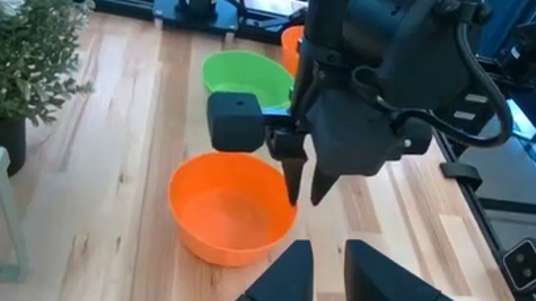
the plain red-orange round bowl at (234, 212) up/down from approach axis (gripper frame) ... Down: 4.6in.
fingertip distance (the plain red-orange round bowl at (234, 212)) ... 13.2in.
